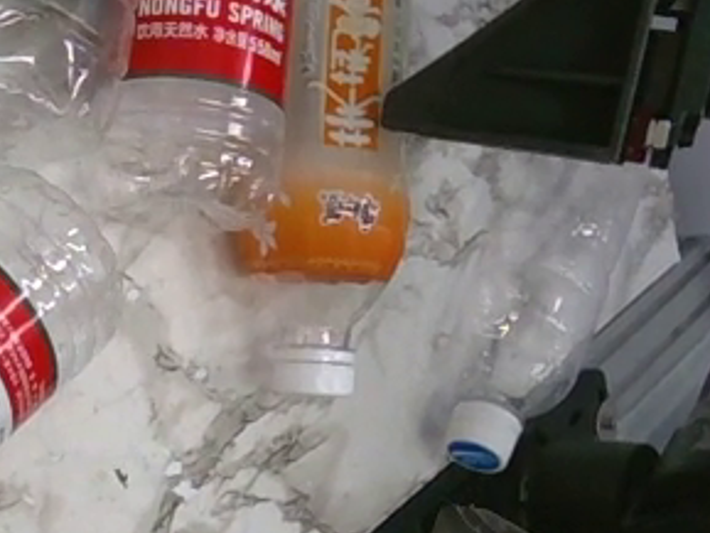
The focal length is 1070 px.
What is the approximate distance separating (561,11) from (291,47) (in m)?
0.090

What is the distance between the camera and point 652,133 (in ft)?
1.245

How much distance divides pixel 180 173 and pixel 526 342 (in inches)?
12.59

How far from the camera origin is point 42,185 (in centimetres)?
28.5

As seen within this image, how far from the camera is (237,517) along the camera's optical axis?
0.415 metres

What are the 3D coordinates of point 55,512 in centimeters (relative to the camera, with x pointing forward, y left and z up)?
(34.3, 10.1, -8.2)

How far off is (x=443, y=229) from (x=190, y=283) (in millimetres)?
180

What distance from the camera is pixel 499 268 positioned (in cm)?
58.9

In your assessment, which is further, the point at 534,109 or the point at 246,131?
the point at 534,109

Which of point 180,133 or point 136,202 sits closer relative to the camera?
point 180,133

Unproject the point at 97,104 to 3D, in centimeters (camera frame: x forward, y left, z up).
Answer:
(33.8, 8.2, 5.1)

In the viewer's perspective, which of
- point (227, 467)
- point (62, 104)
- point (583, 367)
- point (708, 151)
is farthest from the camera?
point (708, 151)

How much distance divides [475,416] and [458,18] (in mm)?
201

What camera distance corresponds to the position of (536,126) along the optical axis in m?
0.374

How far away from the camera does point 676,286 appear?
783 millimetres

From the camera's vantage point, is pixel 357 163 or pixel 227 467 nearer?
pixel 357 163

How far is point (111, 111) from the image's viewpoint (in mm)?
333

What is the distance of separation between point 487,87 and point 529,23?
0.91 inches

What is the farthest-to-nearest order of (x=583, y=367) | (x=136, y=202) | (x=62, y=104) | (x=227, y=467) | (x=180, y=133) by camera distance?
(x=583, y=367) → (x=227, y=467) → (x=136, y=202) → (x=62, y=104) → (x=180, y=133)

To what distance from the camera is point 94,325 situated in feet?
0.941

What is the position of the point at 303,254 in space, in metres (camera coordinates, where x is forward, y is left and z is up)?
(0.385, 0.020, 0.004)

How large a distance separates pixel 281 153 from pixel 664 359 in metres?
0.477

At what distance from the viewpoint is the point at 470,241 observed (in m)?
0.566
